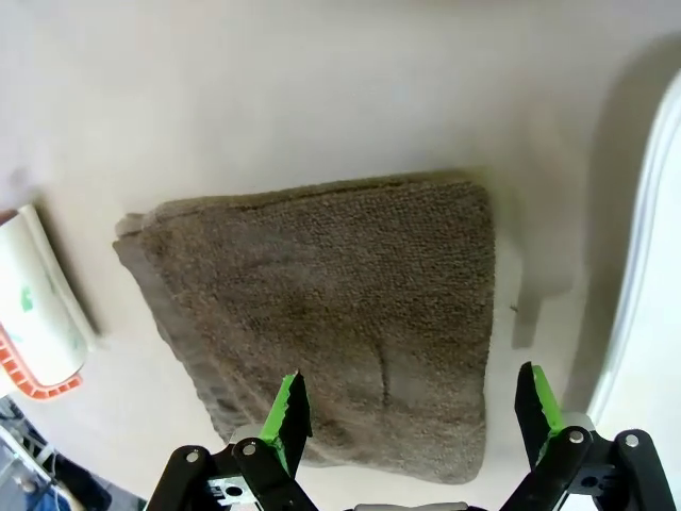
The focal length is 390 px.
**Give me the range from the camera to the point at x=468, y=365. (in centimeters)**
14.6 centimeters

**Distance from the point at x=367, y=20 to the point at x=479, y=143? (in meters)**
0.051 meters

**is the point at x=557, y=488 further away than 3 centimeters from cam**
yes

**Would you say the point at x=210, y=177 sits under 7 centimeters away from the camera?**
no

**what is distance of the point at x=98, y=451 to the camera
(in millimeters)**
392 millimeters

